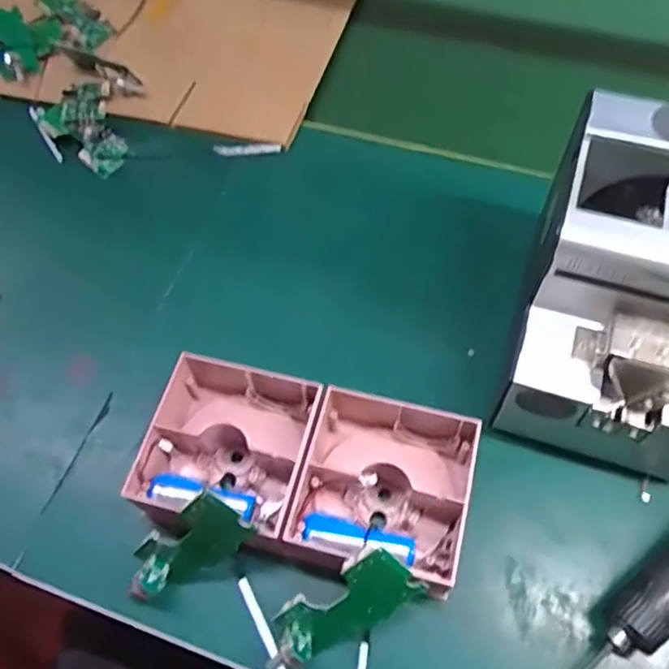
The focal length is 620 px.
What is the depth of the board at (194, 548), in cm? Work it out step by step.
Edges: (130, 595), (236, 511)
True size ≈ 8.0 cm
Size in pixels = √((236 - 130)² + (595 - 511)²) = 135 px
Depth = focal length × true size / size in pixels = 620 × 8.0 / 135 = 36.7 cm
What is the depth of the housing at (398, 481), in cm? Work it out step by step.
Edges: (374, 395), (331, 569)
True size ≈ 11.3 cm
Size in pixels = √((374 - 331)² + (569 - 395)²) = 179 px
Depth = focal length × true size / size in pixels = 620 × 11.3 / 179 = 39.1 cm
